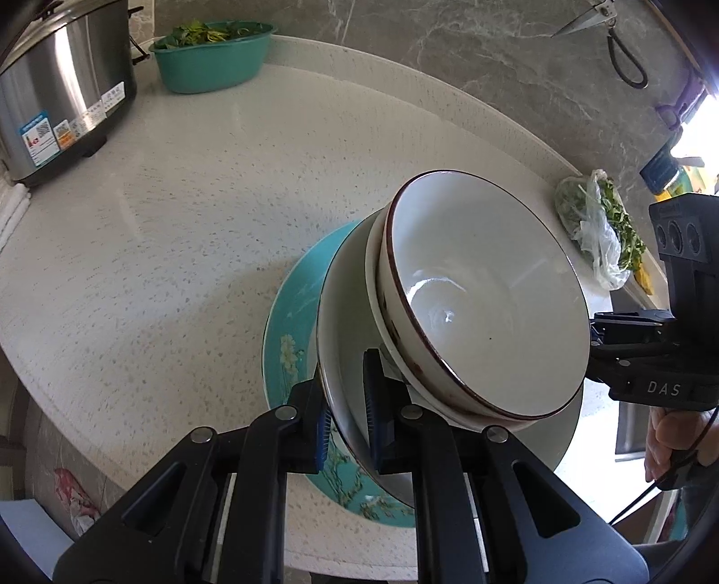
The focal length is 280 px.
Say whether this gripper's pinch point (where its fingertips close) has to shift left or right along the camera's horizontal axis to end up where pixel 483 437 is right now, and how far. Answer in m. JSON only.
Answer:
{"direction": "right", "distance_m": 0.038}

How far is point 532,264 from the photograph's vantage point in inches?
5.50

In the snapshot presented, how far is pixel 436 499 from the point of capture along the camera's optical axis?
4.6 centimetres

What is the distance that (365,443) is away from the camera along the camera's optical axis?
0.084m

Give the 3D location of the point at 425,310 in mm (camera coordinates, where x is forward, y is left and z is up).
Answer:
(140, -39, -12)

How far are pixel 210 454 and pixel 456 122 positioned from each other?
1.848ft

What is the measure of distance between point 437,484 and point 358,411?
4.5cm

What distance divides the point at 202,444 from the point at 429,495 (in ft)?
0.196

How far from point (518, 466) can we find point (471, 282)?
107mm

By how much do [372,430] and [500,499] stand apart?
0.139 feet

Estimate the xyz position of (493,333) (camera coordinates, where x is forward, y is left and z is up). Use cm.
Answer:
(13.6, -7.8, -2.5)

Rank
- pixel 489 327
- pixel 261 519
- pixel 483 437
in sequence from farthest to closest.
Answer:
pixel 489 327 → pixel 483 437 → pixel 261 519

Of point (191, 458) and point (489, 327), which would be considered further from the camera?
point (489, 327)

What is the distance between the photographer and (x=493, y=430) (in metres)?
0.066

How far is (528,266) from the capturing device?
0.460 feet

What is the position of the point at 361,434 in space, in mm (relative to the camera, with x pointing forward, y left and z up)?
(86, -3, -50)

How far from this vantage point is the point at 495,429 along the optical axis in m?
0.066

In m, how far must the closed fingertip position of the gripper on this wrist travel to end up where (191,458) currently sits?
0.088

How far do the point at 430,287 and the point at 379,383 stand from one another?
0.069m

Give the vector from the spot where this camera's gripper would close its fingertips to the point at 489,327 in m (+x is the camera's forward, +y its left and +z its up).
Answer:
(0.007, -0.076, 0.013)

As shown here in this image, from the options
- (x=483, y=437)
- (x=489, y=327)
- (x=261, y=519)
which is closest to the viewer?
(x=261, y=519)

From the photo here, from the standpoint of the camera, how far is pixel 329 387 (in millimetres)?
90

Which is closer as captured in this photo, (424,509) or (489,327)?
(424,509)

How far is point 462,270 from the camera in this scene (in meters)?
0.143

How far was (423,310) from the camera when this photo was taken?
0.140m
